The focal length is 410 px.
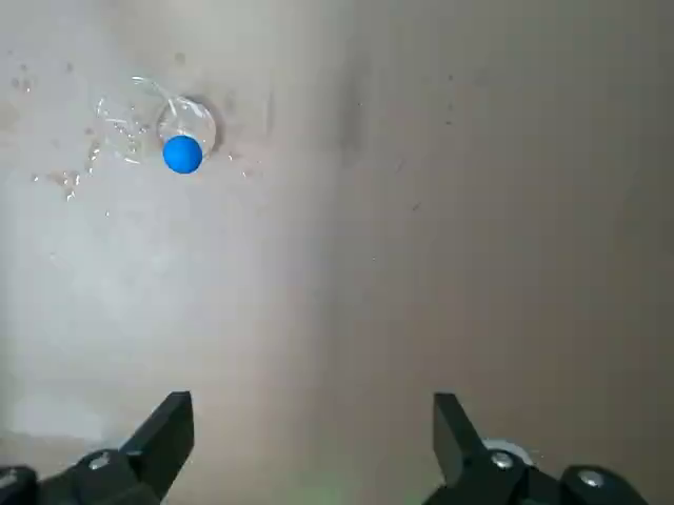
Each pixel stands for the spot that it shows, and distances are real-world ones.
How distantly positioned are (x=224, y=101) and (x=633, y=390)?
69.7 cm

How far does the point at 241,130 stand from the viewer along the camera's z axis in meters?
0.553

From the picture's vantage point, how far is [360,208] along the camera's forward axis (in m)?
0.558

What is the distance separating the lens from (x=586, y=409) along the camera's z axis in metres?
0.583

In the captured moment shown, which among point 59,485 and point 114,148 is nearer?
point 59,485

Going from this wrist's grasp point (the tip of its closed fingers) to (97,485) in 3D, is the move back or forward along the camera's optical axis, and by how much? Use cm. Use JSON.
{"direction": "back", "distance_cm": 6.8}

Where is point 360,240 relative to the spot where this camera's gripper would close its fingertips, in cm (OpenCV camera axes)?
(3.9, -7.4, 41.0)

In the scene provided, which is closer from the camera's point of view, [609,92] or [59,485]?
[59,485]

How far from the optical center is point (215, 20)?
1.737 ft

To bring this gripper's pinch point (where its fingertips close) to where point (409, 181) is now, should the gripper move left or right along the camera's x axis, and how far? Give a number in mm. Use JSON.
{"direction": "right", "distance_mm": 103}

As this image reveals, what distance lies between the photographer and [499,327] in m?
0.572

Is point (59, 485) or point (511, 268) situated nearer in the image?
point (59, 485)

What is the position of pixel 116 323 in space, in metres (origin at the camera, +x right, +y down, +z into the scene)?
(-0.342, 0.107, 0.625)

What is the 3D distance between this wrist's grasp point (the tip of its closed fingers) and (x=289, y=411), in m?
0.511

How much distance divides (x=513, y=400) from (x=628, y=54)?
0.478 m

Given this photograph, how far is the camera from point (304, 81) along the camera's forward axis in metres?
0.534

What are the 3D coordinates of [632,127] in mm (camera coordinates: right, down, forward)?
(370, -159, 509)

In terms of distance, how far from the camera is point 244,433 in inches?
25.19

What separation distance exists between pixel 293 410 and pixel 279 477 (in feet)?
0.398

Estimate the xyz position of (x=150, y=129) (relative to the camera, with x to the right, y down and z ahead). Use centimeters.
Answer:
(-26.2, -17.3, 56.4)

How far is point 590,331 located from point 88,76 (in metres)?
0.779

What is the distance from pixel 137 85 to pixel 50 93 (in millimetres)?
130

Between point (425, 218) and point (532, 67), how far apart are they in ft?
0.747

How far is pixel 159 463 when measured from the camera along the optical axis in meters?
0.114

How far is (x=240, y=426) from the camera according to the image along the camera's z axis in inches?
25.12

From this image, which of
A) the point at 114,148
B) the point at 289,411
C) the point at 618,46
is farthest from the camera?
the point at 289,411

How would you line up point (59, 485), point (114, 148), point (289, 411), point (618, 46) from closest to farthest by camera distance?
point (59, 485)
point (618, 46)
point (114, 148)
point (289, 411)
